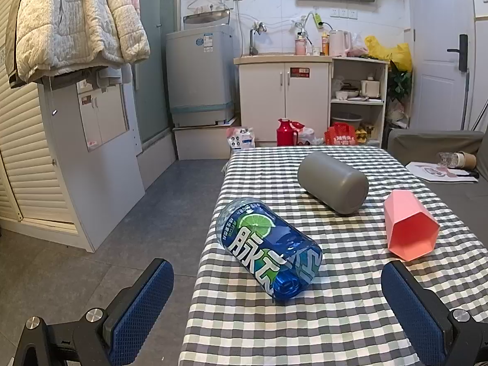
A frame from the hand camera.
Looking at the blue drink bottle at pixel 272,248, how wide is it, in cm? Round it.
Maybe 6 cm.
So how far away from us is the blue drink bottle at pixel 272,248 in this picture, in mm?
Roughly 220 mm from the viewpoint.
